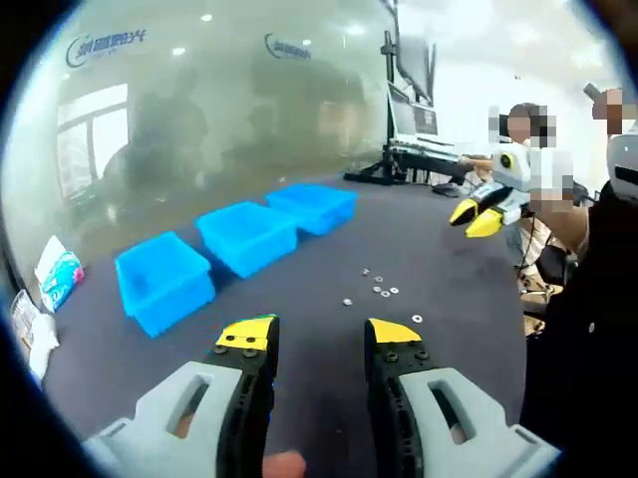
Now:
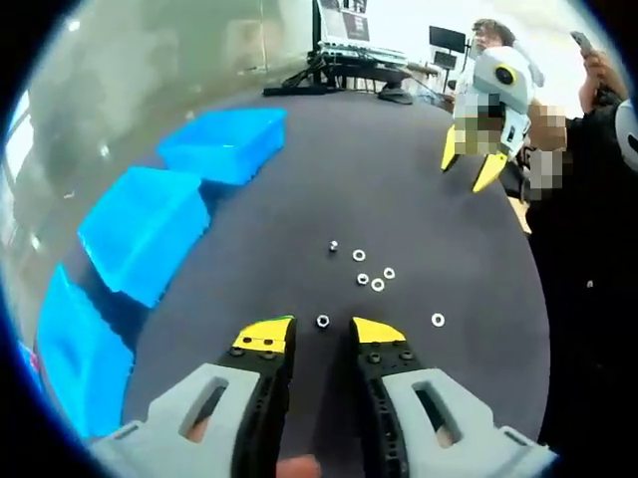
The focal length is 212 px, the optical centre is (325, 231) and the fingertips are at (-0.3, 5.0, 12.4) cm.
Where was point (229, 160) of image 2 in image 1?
[316, 216]
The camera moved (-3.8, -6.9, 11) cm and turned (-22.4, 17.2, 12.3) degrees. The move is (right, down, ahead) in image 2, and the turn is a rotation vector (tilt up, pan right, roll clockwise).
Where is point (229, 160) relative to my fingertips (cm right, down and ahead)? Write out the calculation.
Same point in image 1: (316, 216)
Lens distortion: too large to triangulate
Depth by eye: about 19.3 cm
Right of the camera: about -9.8 cm
Down from the camera: about -7.3 cm
Offset = (right, down, depth) - fingertips = (-9.8, -7.3, 19.3) - (-0.3, 5.0, 12.4) = (-9.5, -12.3, 6.9) cm
Is that point where the fingertips would close? no
